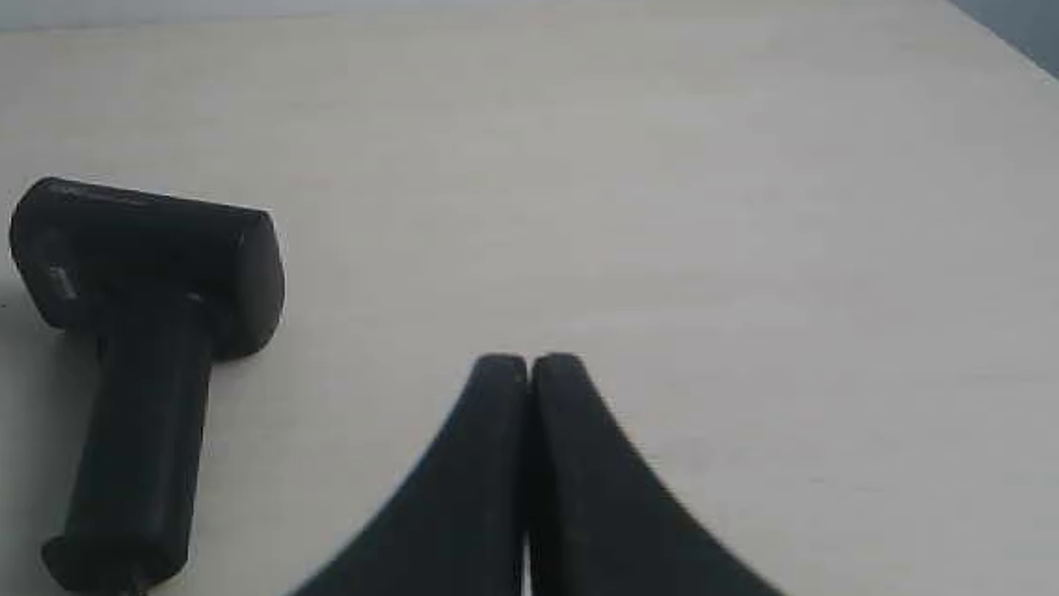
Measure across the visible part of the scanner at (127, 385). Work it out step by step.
Real span ≈ 14.3 cm
Endpoints: (95, 595), (157, 194)
Span in pixels = √((157 - 95)² + (595 - 194)²) = 406 px
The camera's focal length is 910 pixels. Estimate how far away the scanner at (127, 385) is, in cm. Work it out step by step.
Depth = focal length · real span / span in pixels = 910 · 14.3 / 406 = 32.1 cm
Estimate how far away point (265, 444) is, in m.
0.34
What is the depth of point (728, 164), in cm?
50.5
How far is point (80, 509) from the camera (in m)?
0.28
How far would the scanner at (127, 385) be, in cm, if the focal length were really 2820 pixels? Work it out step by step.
Depth = focal length · real span / span in pixels = 2820 · 14.3 / 406 = 99.3 cm
